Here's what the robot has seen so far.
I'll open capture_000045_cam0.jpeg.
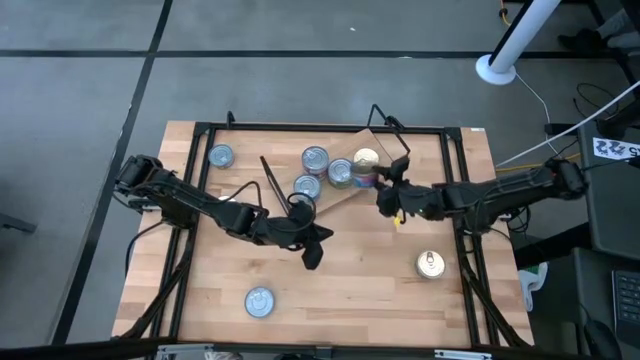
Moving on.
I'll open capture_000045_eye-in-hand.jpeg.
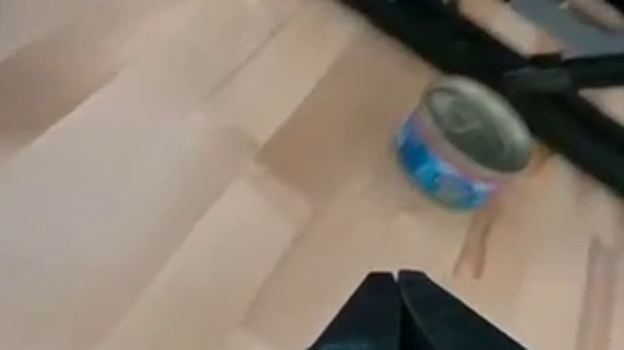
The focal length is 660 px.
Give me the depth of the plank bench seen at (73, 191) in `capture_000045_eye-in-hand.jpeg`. 0.330 m
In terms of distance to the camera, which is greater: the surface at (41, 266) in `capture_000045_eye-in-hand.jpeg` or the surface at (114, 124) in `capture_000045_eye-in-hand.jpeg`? the surface at (114, 124) in `capture_000045_eye-in-hand.jpeg`
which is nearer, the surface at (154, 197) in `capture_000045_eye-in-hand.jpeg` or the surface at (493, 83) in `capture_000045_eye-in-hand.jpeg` the surface at (154, 197) in `capture_000045_eye-in-hand.jpeg`
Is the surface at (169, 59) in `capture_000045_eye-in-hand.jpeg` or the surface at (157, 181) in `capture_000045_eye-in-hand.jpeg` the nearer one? the surface at (157, 181) in `capture_000045_eye-in-hand.jpeg`
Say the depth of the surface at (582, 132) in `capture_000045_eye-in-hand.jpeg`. 0.546 m
